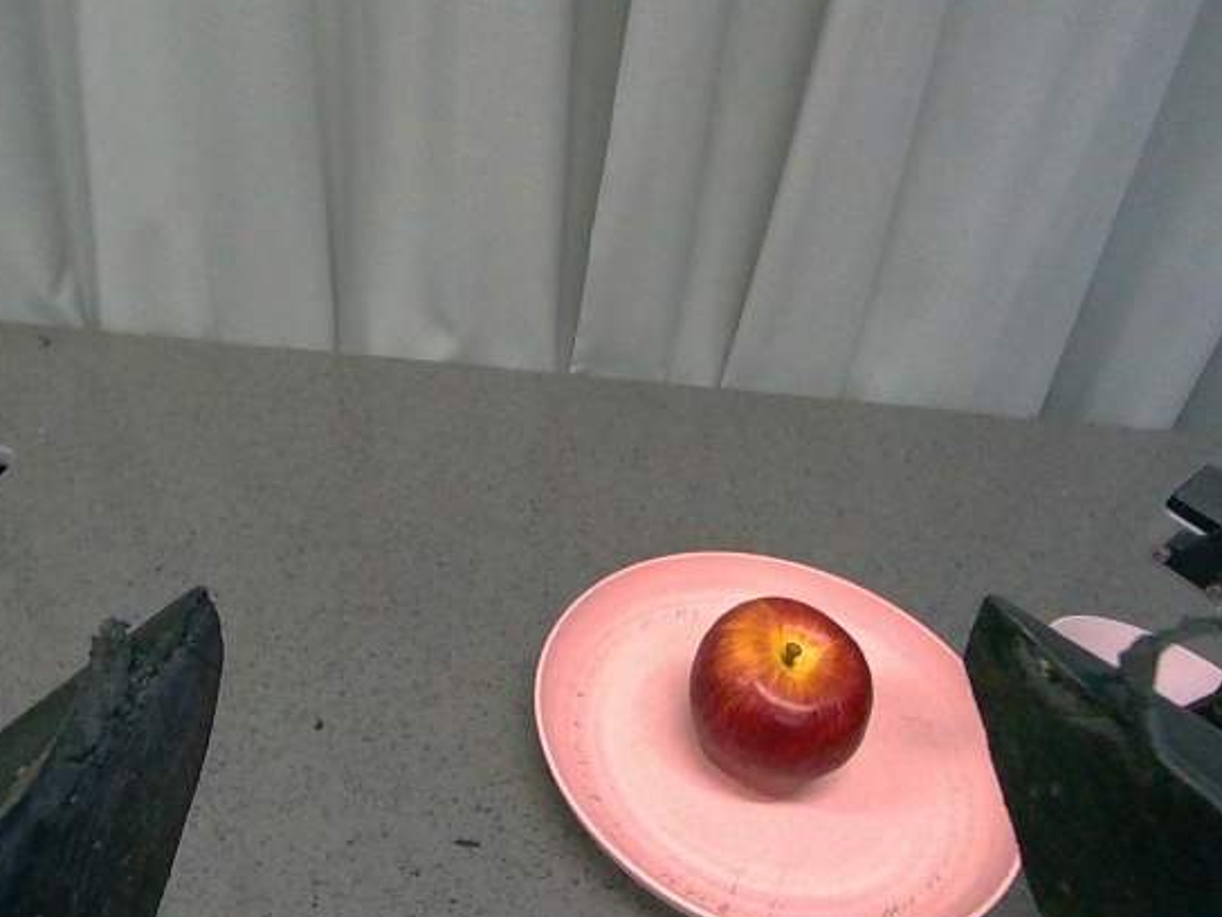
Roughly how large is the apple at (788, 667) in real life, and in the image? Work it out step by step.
Physical size ≈ 8.4 cm
Opposite edges: (750, 784), (809, 605)
Apparent size = √((809 - 750)² + (784 - 605)²) = 188 px
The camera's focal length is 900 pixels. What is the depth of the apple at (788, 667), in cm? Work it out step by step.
Depth = focal length × physical size / apparent size = 900 × 8.4 / 188 = 40.2 cm
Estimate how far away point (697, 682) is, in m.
0.406
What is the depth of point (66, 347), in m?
0.750
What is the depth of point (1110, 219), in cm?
66.2
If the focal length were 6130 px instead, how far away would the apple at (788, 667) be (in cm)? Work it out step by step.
Depth = focal length × physical size / apparent size = 6130 × 8.4 / 188 = 273.9 cm
